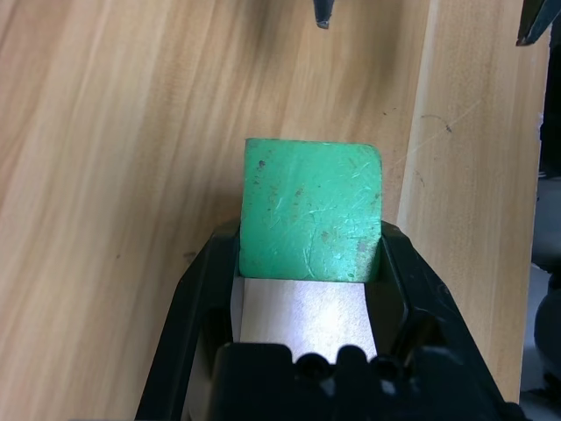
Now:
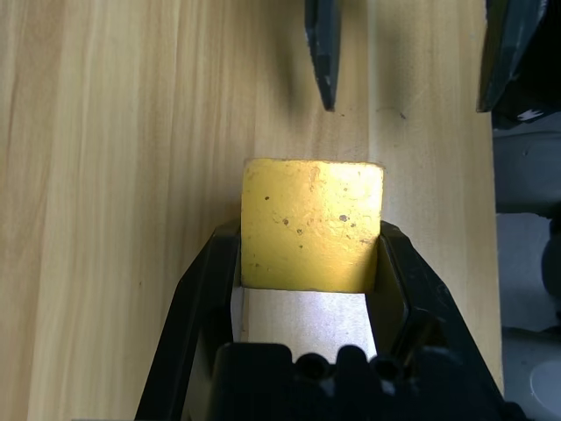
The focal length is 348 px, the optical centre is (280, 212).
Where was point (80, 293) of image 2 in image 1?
[42, 255]
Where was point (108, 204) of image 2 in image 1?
[99, 158]
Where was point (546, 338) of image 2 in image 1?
[539, 400]
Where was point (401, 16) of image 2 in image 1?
[463, 23]
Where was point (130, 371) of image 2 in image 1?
[83, 361]
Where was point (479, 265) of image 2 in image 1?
[508, 307]
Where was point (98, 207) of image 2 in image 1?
[86, 158]
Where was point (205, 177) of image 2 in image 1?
[219, 150]
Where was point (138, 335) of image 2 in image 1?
[103, 319]
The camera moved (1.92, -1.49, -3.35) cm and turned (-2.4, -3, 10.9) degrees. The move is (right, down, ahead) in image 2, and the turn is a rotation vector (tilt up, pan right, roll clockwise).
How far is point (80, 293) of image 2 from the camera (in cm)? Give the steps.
Same point in image 1: (42, 255)
Lens distortion: small
With the camera's turn undone = (42, 255) rotated by (2.4, 3, -10.9) degrees = (80, 280)
Shift in y = 280 - 293 = -13 px
Pixels from centre = 280 - 212 = 68 px
Depth = (focal length * move down - pixels from centre * move ahead) / shift = (348 * (-1.49) - 68 * (-3.35)) / (-13) = (-518.52 - (-227.8)) / (-13) = -290.72 / (-13) = 22.4 cm
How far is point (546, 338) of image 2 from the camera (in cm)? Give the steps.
Same point in image 1: (539, 400)
Lens distortion: small
With the camera's turn undone = (539, 400) rotated by (2.4, 3, -10.9) degrees = (594, 335)
Shift in x = 594 - 546 = 48 px
Pixels from centre = 594 - 280 = 314 px
Depth = (focal length * move right - pixels from centre * move ahead) / shift = (348 * 1.92 - 314 * (-3.35)) / 48 = (668.16 - (-1051.9)) / 48 = 1720.06 / 48 = 35.8 cm
